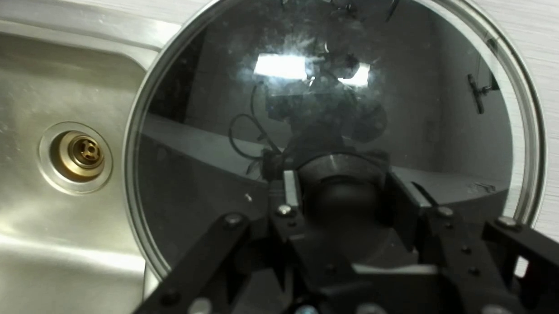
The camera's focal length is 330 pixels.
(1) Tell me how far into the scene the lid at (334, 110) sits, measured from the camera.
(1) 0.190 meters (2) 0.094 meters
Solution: 1
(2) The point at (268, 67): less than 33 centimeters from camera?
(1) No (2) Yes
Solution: 2
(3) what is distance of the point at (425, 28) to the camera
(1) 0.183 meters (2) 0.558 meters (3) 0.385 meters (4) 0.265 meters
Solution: 1
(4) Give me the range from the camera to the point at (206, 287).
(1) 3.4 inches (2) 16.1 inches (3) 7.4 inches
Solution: 1
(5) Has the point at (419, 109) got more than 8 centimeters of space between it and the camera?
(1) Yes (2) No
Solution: 1
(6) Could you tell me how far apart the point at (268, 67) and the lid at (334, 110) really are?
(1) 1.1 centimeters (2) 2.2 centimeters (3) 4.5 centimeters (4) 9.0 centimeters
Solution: 3
